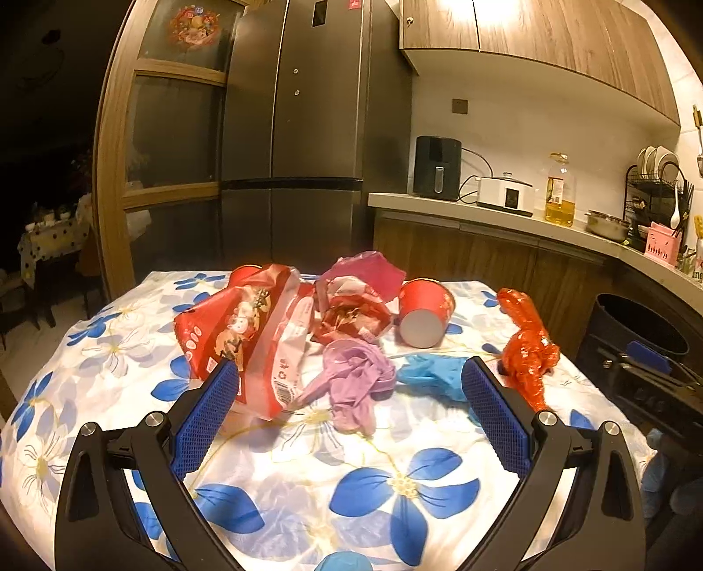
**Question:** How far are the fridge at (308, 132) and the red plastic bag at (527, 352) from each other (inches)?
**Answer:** About 36.3 in

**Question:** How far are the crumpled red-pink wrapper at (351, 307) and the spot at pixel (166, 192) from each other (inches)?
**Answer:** About 42.6 in

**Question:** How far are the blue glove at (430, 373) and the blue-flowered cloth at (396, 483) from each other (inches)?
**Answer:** About 4.1 in

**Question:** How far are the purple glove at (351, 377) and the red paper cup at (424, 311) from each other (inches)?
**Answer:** About 4.4 in

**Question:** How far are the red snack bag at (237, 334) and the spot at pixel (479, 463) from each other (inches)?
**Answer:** About 8.4 in

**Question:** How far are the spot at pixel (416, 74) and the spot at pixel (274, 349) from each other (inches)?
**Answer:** About 62.0 in

